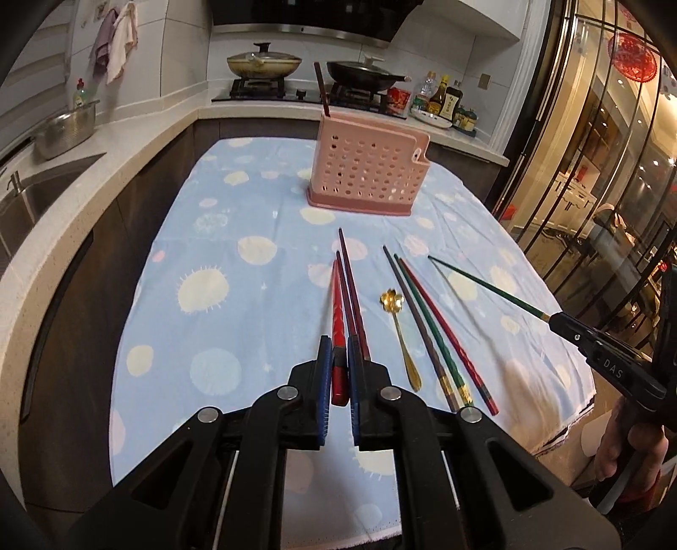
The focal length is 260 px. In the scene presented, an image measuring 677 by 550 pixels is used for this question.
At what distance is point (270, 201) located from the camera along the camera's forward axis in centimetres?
39.1

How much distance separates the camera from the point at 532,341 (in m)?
0.297

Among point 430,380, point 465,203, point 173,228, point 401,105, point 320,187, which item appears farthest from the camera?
point 401,105

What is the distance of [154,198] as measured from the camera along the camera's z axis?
0.490m

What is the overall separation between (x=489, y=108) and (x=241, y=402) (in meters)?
1.548

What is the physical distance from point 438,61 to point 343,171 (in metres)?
1.406

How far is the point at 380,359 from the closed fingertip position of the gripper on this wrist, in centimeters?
13.1

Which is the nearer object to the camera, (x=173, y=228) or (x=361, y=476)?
(x=361, y=476)

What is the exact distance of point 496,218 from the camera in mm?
1135

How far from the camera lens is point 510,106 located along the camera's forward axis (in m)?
0.854

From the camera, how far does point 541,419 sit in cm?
21.0

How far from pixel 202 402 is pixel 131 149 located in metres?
0.518

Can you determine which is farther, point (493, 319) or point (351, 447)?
point (493, 319)

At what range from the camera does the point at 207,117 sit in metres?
0.665

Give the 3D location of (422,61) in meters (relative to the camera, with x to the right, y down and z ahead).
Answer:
(0.470, -1.212, 1.050)

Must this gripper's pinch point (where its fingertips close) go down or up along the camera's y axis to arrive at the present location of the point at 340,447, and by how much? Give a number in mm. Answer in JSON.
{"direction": "down", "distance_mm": 106}

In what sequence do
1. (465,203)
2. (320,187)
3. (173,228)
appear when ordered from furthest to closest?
(465,203)
(320,187)
(173,228)

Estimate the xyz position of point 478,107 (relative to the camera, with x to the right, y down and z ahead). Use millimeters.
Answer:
(773, -927, 1073)

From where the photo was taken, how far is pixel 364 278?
0.317m

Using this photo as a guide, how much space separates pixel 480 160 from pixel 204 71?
1415mm

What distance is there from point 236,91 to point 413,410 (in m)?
1.143

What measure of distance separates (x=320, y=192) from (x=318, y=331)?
0.232 m

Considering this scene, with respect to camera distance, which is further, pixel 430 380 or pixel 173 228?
pixel 173 228

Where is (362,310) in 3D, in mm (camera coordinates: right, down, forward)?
(26, 40, 284)

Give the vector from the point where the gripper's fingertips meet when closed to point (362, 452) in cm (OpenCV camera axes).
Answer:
(2.0, 11.2, 4.7)

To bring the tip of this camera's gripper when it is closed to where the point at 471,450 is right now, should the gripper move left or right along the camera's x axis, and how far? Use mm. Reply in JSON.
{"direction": "right", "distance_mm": 31}

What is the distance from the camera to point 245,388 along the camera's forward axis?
198 mm
